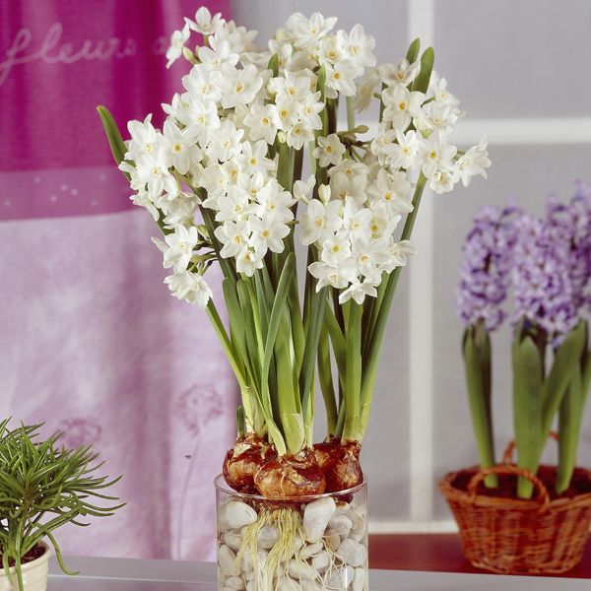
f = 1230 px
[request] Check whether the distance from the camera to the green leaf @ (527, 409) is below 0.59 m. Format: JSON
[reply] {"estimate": false}
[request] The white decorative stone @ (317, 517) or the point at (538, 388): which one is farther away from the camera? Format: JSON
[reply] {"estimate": "point at (538, 388)"}
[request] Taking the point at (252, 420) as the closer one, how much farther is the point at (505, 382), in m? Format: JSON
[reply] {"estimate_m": 0.76}
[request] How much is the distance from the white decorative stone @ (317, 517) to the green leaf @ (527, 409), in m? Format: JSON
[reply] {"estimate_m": 0.71}
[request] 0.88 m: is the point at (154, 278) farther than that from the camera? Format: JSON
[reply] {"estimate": true}
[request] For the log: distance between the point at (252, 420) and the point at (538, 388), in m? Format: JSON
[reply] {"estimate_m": 0.67}
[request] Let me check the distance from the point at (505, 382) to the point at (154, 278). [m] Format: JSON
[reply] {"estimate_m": 0.45}
